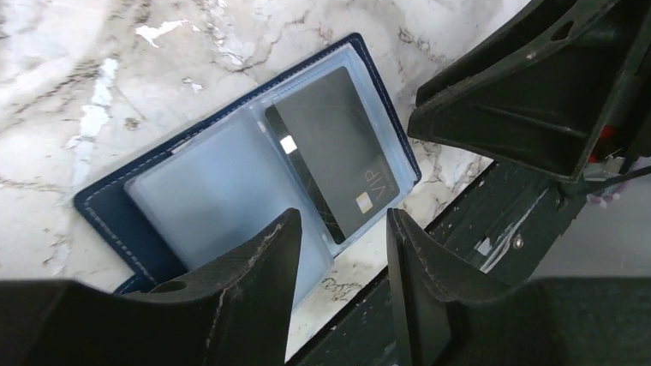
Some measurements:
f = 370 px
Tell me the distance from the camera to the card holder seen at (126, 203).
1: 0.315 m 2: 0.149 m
2: 0.149 m
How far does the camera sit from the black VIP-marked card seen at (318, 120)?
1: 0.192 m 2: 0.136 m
1: 0.192 m
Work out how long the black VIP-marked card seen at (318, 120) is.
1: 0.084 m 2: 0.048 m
1: 0.084 m
